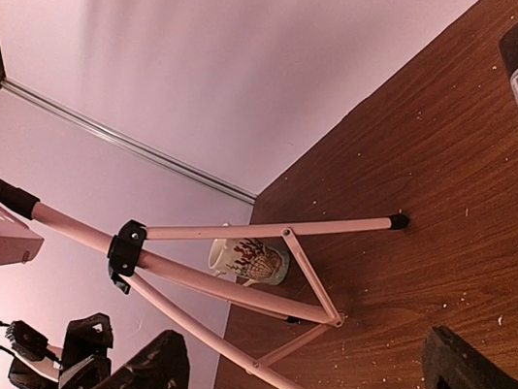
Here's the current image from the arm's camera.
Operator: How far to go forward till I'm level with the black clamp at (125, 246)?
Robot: 16.5 cm
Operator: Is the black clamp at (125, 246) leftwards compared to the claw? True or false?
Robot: true
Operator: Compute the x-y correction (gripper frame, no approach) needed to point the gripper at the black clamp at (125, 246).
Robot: left by 16.6 cm, down by 8.6 cm
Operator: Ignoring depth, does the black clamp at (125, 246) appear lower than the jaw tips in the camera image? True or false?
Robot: false
